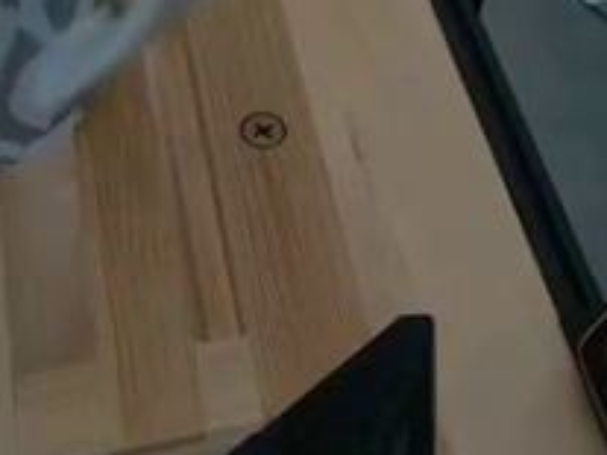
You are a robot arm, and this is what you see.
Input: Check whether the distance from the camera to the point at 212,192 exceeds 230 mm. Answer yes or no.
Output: no
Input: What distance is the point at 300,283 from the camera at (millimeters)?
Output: 167
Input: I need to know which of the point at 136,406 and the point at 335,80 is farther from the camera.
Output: point at 335,80
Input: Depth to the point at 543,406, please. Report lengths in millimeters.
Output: 319
